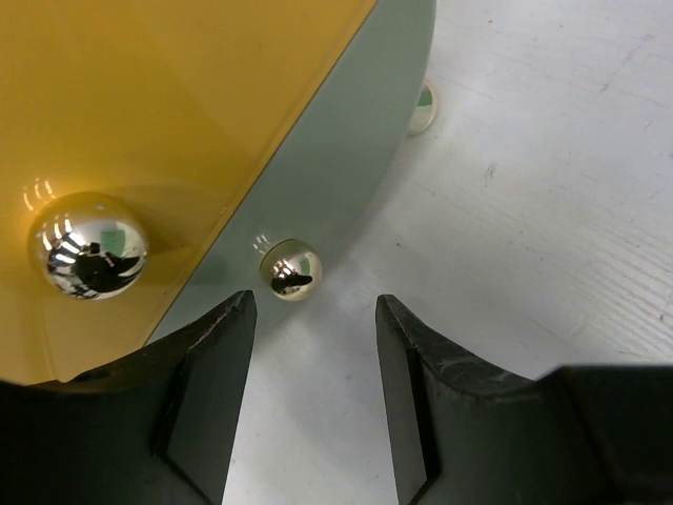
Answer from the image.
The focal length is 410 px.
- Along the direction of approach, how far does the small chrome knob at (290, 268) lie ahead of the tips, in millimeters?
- 6 millimeters
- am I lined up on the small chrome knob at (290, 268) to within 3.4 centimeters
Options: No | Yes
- Yes
